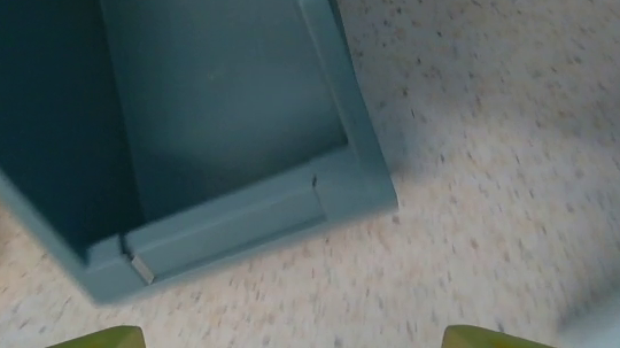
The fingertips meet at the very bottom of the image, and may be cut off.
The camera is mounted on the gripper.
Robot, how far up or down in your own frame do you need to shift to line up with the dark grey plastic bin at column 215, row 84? Up: 2 mm.
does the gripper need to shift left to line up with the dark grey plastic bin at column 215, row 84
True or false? True.
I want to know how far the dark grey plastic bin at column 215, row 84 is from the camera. 279 mm.
